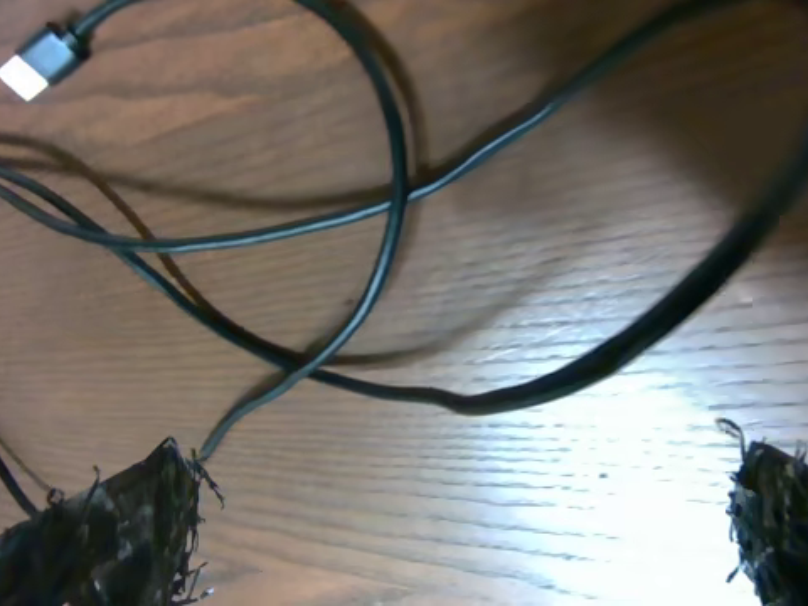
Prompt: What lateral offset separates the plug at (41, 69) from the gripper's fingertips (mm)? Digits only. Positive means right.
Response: -151

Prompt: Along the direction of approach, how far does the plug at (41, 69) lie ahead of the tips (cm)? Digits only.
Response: 14.2

